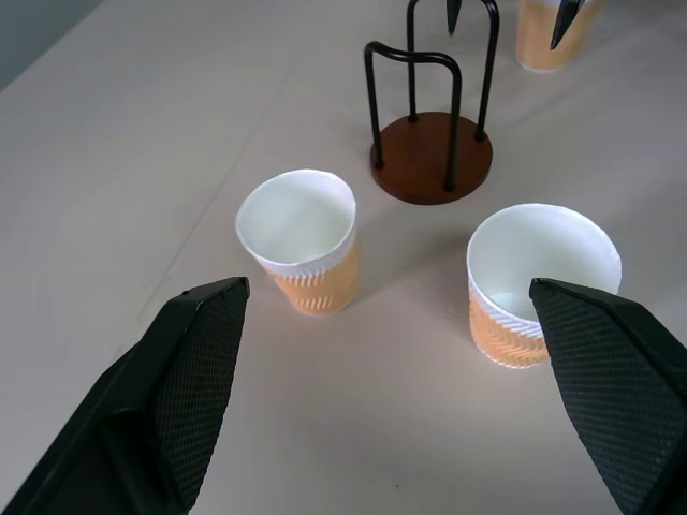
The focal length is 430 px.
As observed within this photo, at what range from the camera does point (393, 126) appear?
38.5cm

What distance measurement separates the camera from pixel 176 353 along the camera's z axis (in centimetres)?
6.6

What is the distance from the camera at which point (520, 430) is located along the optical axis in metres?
0.247

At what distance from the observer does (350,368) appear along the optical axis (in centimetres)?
28.4

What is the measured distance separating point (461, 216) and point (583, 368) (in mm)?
259

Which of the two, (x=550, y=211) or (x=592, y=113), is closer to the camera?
(x=550, y=211)

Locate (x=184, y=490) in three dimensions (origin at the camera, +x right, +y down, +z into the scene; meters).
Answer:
(-0.026, 0.038, 0.068)

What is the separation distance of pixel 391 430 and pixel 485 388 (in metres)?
0.064

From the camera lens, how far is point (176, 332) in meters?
0.070

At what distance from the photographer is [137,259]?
36.1cm

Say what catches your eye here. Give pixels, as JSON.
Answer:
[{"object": "wire cup holder", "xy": [432, 156]}]

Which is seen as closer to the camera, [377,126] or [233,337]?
[233,337]

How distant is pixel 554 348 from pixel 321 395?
0.204 metres

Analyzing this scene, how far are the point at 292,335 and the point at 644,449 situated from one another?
0.251m

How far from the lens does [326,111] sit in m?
0.412

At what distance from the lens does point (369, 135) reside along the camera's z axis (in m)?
0.386

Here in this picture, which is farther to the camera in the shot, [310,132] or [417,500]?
[310,132]

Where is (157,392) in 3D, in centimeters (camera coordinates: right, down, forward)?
(-2.7, 1.9, 6.0)
